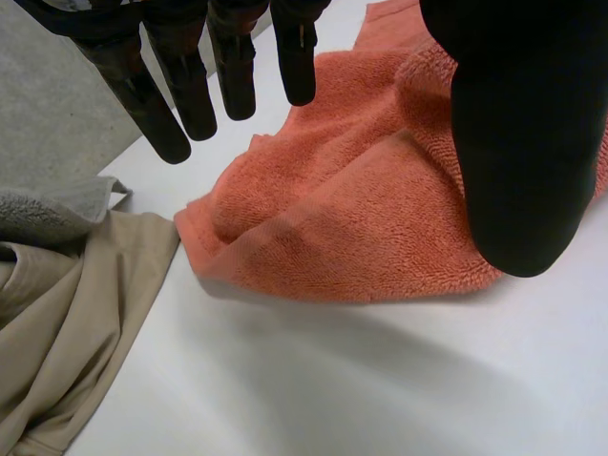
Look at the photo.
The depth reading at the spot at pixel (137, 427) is 22.0 cm.
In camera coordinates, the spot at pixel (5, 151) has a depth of 51.5 cm.
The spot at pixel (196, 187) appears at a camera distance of 41.3 cm.
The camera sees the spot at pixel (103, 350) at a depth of 26.2 cm.
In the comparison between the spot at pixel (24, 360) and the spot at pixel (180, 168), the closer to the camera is the spot at pixel (24, 360).
